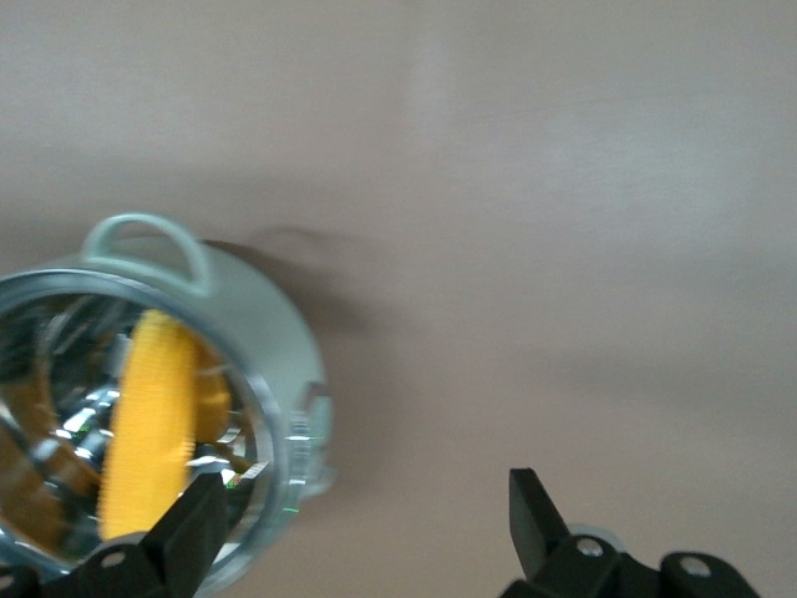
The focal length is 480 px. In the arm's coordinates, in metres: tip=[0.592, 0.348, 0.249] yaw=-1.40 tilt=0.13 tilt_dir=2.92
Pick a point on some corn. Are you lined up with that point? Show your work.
Corn: at (145, 472)
Going straight down, the gripper lands at: (400, 301)
Offset right in the picture ≈ -0.170 m
Offset up in the picture ≈ -0.089 m
Picture right, in the arm's axes = (cos(yaw), sin(yaw)) = (cos(-1.40), sin(-1.40)) = (0.170, -0.985)
Picture up, in the arm's axes = (-sin(yaw), cos(yaw)) = (0.985, 0.170)
Move = offset right × picture right + offset up × picture up = -0.170 × (0.170, -0.985) + (-0.089) × (0.985, 0.170) = (-0.117, 0.152) m
Target = tip + move = (0.592, 0.348) + (-0.117, 0.152) = (0.475, 0.500) m
Length of the move = √((-0.117)² + 0.152²) = 0.192 m
Lined up (within 0.02 m)? 0.192 ≥ 0.02, so no
